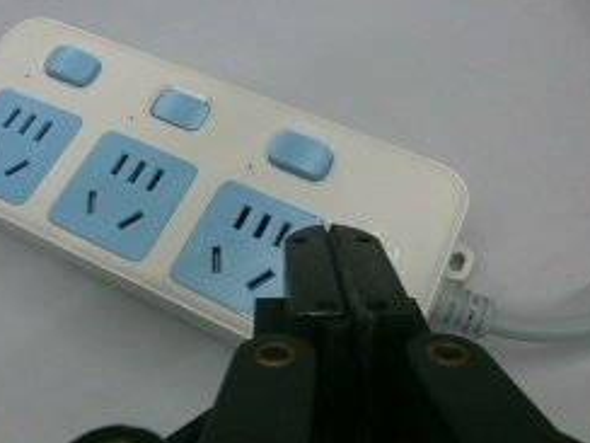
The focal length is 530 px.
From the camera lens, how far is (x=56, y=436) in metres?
0.16

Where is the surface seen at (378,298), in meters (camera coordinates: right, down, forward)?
(0.013, 0.012, 0.083)

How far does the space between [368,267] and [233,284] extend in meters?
0.06

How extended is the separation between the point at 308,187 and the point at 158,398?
0.260 ft

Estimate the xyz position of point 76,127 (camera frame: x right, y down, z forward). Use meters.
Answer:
(-0.069, -0.030, 0.164)

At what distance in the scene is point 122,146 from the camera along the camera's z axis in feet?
0.53

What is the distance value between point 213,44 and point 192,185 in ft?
0.29

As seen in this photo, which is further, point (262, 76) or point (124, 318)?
point (262, 76)

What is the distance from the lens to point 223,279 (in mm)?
143

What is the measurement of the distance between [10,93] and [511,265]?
0.18 metres

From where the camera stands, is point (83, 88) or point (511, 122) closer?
point (83, 88)

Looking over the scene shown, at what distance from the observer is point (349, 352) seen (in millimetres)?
79

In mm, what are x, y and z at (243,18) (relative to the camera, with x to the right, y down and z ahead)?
(-22, -85, 221)

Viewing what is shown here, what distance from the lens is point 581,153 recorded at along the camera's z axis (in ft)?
0.64

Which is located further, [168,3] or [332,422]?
[168,3]

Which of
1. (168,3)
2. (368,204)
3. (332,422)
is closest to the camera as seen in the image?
(332,422)

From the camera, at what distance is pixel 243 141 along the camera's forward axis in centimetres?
16.0

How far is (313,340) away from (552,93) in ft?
0.57

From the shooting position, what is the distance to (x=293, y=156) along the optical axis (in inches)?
6.10

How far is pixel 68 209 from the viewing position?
0.15 m

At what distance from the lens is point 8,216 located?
0.15 m

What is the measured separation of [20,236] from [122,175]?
0.135ft

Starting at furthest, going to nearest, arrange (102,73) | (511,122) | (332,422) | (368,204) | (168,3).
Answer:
(168,3)
(511,122)
(102,73)
(368,204)
(332,422)
